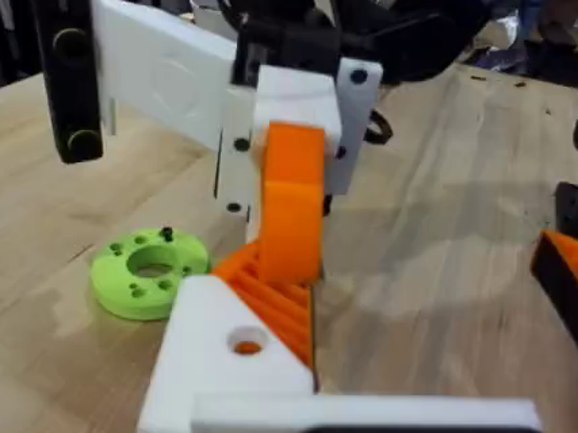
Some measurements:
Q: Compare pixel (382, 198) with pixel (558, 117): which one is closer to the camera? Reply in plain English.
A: Pixel (382, 198) is nearer.
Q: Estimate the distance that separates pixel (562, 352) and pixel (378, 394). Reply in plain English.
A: I get 6.0 in.
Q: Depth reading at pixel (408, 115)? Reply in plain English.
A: The camera is 27.4 in from pixel (408, 115).
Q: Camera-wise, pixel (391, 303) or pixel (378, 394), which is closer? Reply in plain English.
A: Looks like pixel (378, 394).
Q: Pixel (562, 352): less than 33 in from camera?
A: yep
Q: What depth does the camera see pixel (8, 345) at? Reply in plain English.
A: That's 13.3 in.
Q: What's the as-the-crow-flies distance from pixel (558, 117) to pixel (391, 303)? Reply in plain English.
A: I get 20.6 in.
